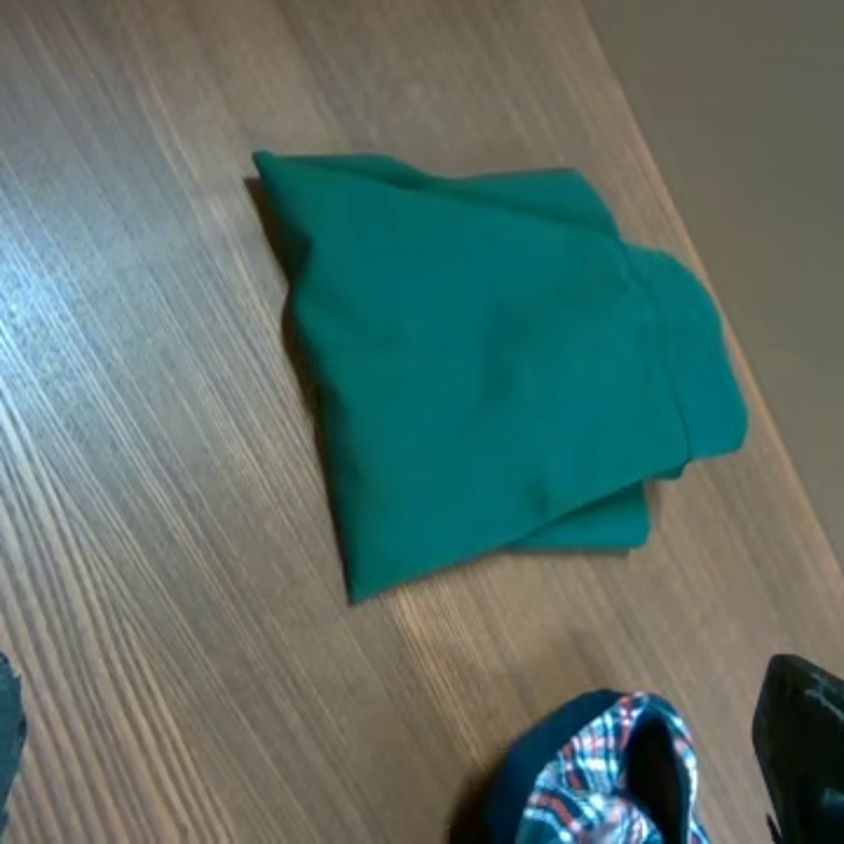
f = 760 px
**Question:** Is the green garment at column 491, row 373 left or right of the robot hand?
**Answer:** right

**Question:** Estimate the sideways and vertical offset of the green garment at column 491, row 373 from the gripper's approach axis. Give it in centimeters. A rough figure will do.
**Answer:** right by 5 and down by 8

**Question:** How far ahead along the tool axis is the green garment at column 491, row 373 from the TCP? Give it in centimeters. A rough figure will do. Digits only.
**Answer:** 30

